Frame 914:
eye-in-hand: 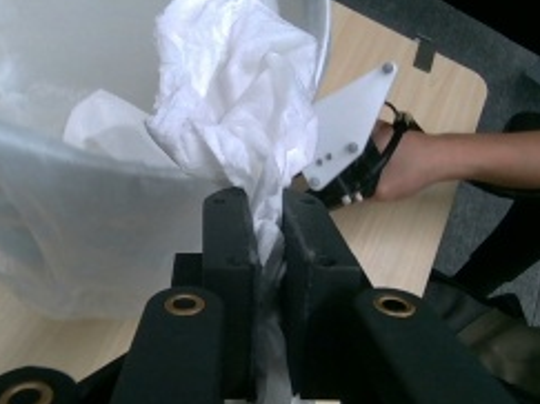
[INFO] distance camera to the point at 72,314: 27.0 cm
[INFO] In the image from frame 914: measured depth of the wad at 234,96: 11.3 cm
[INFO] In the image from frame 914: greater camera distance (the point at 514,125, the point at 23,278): The point at 514,125
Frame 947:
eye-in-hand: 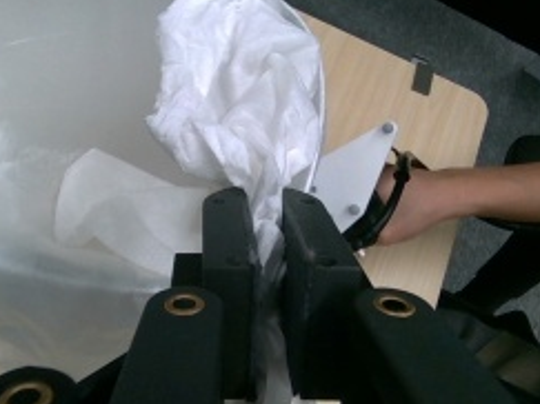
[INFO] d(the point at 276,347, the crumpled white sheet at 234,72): 6.5 cm
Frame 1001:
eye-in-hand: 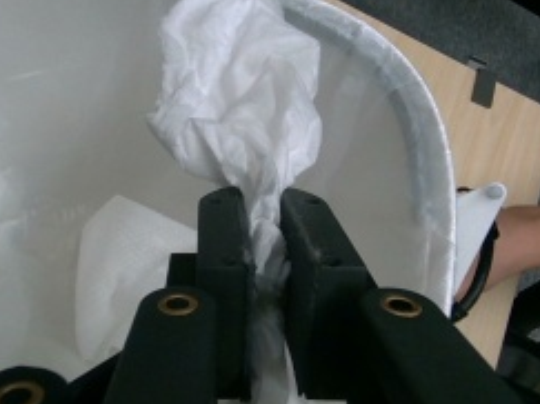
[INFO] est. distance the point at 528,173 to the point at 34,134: 44.8 cm
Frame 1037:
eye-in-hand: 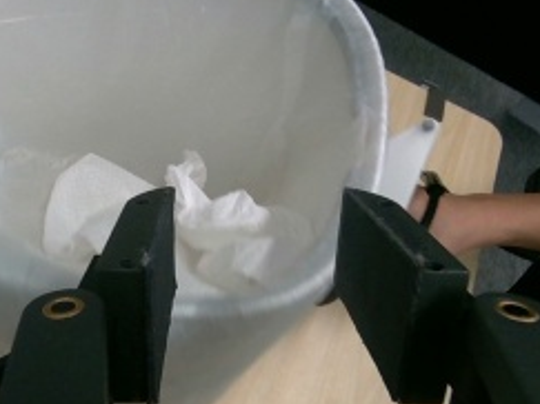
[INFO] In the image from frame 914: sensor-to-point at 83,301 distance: 24.9 cm
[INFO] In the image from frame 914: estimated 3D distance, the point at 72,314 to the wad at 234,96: 21.0 cm
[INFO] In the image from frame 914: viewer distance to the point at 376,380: 6.6 cm
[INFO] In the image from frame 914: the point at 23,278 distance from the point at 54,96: 13.3 cm
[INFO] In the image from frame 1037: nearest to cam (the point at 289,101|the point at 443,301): The point at 443,301
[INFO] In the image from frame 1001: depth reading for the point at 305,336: 8.1 cm
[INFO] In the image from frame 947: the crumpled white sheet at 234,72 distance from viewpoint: 11.7 cm
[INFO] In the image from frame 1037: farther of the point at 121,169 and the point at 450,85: The point at 450,85
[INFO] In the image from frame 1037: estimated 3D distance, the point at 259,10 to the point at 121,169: 12.8 cm
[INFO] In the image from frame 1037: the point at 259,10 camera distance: 23.1 cm
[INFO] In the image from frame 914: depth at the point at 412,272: 46.9 cm
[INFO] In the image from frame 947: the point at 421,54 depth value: 148.4 cm
